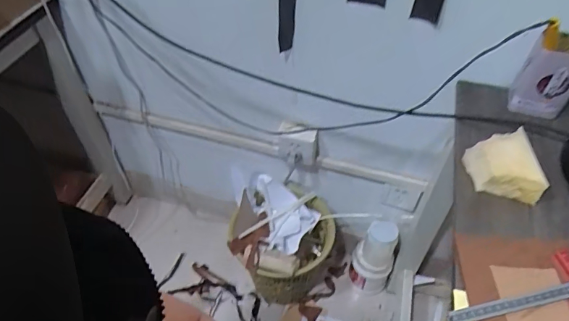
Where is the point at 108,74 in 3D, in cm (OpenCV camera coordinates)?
(-51.1, -25.1, 121.2)

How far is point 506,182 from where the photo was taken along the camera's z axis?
1.703 ft

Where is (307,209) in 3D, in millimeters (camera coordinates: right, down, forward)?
(58, 125, 1064)

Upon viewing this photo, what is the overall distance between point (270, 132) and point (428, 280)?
55.7cm

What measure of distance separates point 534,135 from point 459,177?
12.8cm

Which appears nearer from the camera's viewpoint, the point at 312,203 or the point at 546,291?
the point at 546,291

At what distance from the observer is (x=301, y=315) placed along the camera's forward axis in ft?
3.80

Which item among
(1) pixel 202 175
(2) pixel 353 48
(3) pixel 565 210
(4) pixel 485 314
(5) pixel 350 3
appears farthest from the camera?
(1) pixel 202 175

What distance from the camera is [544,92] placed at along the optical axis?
0.59 metres

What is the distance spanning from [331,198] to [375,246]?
161mm

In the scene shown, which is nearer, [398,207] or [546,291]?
[546,291]

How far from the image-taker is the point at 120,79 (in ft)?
3.89

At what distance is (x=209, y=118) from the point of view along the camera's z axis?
100.2 centimetres

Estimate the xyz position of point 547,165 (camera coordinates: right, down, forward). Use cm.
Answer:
(36.3, 0.7, 57.9)

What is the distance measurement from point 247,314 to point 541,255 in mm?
838

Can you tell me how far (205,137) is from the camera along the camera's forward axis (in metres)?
1.10

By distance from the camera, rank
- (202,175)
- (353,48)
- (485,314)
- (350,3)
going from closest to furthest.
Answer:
(485,314) < (350,3) < (353,48) < (202,175)

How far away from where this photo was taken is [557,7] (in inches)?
29.62

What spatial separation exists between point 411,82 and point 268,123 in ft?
1.12

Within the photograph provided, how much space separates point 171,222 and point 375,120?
3.065 ft

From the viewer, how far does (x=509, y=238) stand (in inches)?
19.61

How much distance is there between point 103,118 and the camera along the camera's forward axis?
45.83 inches

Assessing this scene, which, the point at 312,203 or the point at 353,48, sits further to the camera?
the point at 312,203
